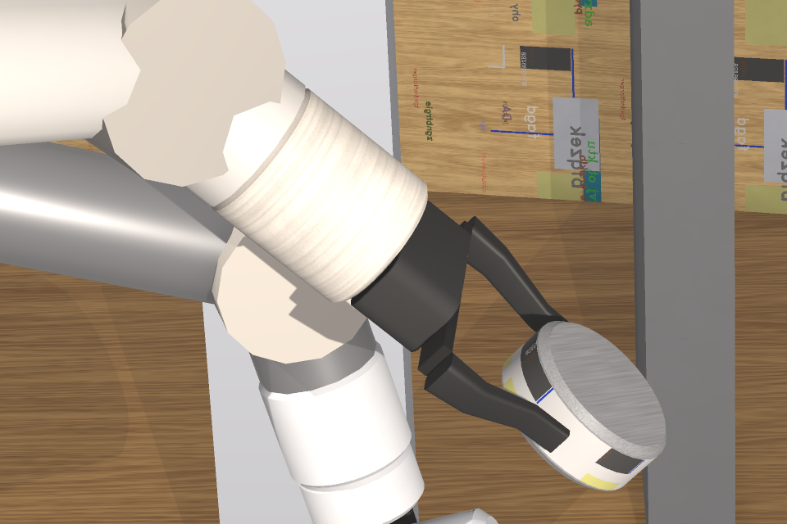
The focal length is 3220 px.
camera to the surface at (605, 83) distance pls I'd estimate 4.39 m.
between the surface at (103, 463) and the can at (589, 404) which is further from camera That's the surface at (103, 463).
Hey, which is nearer the camera, the surface at (42, 200) or the surface at (95, 291)? the surface at (42, 200)
